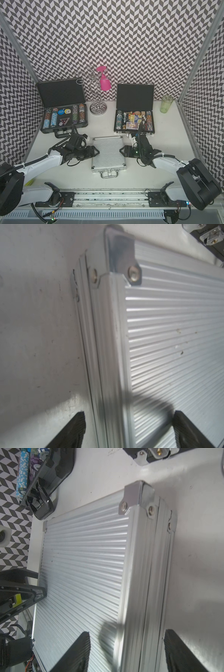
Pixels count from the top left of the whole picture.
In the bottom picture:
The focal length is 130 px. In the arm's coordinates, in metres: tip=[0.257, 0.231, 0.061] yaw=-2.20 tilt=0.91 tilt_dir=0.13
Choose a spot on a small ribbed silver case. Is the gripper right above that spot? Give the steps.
Small ribbed silver case: pixel (86, 567)
Going straight down, the gripper lands at: (120, 635)
Gap right in the picture ~ -0.041 m
Gap up in the picture ~ 0.050 m
Picture right, in the arm's axes = (cos(yaw), sin(yaw)) = (cos(-2.20), sin(-2.20)) = (-0.589, -0.808)
Picture up, in the arm's axes = (-sin(yaw), cos(yaw)) = (0.808, -0.589)
Move = gap right * picture right + gap up * picture up = -0.041 * (-0.589, -0.808) + 0.050 * (0.808, -0.589) = (0.065, 0.004) m
Target = tip + move = (0.257, 0.231) + (0.065, 0.004) = (0.322, 0.235) m
Length of the move = sqrt(0.065**2 + 0.004**2) = 0.065 m
Lined up (within 0.02 m)? 0.065 >= 0.02, so no
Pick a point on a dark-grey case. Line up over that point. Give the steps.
Dark-grey case: pixel (55, 470)
Going straight down, the gripper lands at: (120, 635)
Gap right in the picture ~ -0.225 m
Gap up in the picture ~ 0.287 m
Picture right, in the arm's axes = (cos(yaw), sin(yaw)) = (cos(-2.20), sin(-2.20)) = (-0.589, -0.808)
Picture up, in the arm's axes = (-sin(yaw), cos(yaw)) = (0.808, -0.589)
Move = gap right * picture right + gap up * picture up = -0.225 * (-0.589, -0.808) + 0.287 * (0.808, -0.589) = (0.364, 0.013) m
Target = tip + move = (0.257, 0.231) + (0.364, 0.013) = (0.621, 0.244) m
Length of the move = sqrt(0.364**2 + 0.013**2) = 0.364 m
Lined up already (within 0.02 m)? 0.364 >= 0.02, so no
